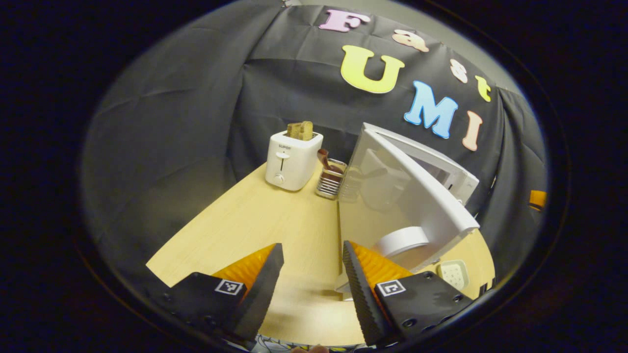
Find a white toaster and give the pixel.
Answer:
(292, 159)
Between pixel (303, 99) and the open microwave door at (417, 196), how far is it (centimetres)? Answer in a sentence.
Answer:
A straight line from the open microwave door at (417, 196) to pixel (303, 99) would be 74.9 centimetres long.
